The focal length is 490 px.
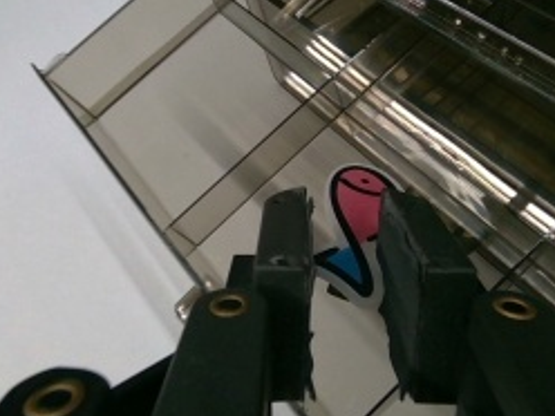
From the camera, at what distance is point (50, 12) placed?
335 millimetres

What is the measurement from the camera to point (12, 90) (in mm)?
310

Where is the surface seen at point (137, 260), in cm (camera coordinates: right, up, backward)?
(-6.6, -2.5, -23.4)

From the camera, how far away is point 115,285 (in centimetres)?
23.2

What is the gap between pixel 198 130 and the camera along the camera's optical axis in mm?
258

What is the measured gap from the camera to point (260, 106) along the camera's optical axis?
0.254 metres

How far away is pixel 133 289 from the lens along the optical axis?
0.228 m

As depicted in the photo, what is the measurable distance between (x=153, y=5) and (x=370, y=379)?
15.8 cm

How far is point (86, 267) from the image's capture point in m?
0.240

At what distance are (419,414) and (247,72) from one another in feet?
0.616

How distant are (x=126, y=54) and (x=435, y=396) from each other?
0.496ft

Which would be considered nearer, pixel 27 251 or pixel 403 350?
pixel 403 350

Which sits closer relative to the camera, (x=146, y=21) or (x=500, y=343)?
(x=500, y=343)

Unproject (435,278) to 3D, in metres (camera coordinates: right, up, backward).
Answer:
(0.023, -0.010, -0.072)

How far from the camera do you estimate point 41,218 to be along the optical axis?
10.24 inches

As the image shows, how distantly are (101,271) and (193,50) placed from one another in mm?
136

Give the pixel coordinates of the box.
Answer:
(549, 115)

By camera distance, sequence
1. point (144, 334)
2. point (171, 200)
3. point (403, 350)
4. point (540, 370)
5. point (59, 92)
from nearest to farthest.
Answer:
1. point (540, 370)
2. point (403, 350)
3. point (59, 92)
4. point (144, 334)
5. point (171, 200)
